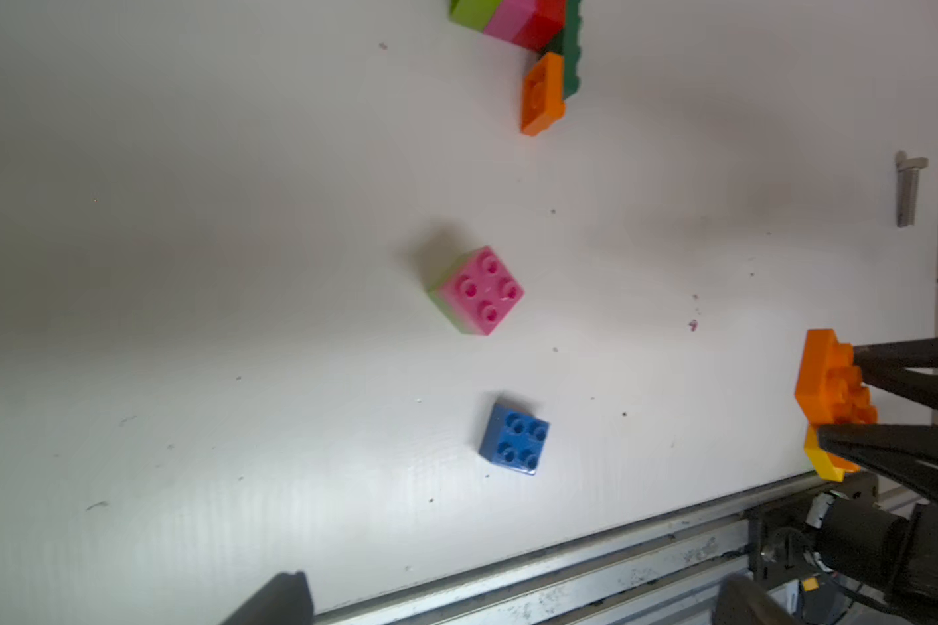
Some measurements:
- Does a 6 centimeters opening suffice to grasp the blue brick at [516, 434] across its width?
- yes
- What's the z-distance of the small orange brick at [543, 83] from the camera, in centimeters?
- 25.0 centimeters.
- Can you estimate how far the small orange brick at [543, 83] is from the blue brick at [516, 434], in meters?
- Roughly 0.187 meters.
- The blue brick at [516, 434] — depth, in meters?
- Approximately 0.255 meters.
